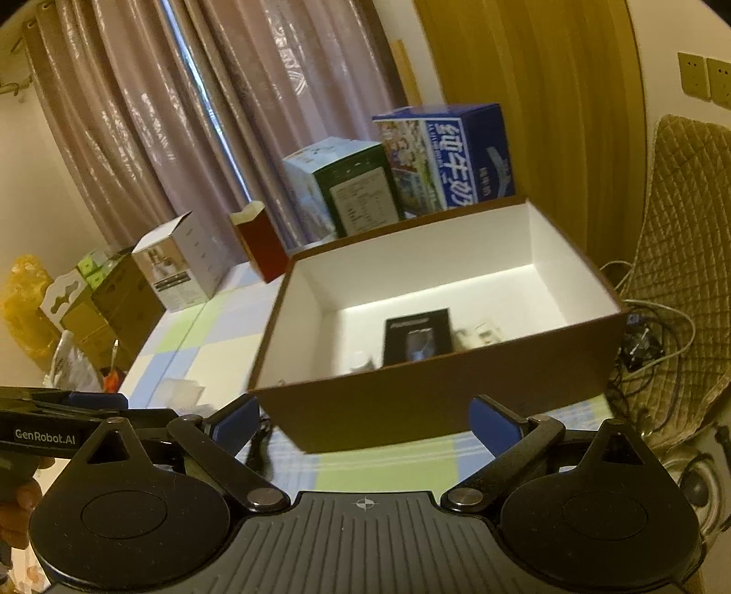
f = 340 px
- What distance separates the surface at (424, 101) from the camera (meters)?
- 0.789 meters
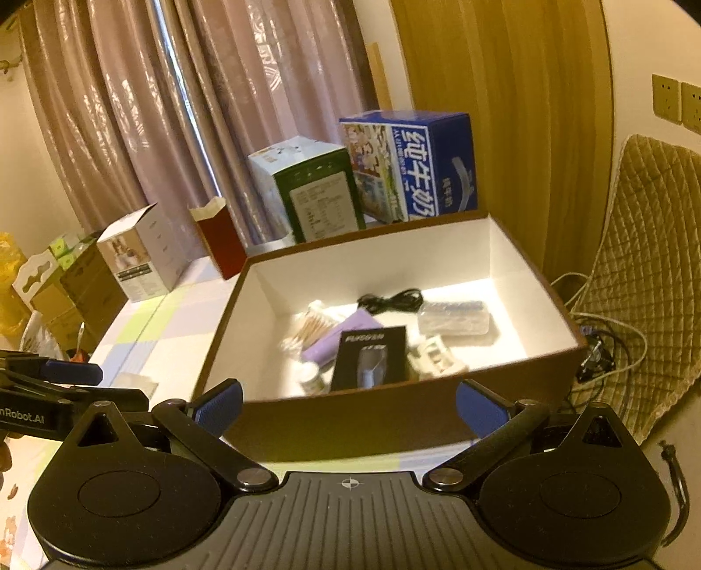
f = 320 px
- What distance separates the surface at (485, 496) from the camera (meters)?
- 0.048 meters
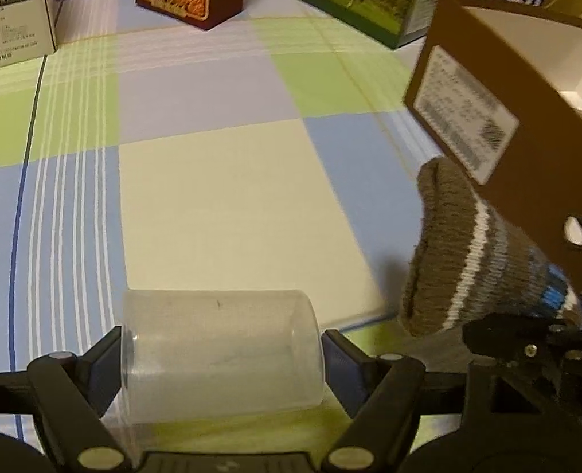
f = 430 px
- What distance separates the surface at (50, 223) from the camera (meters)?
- 0.243 meters
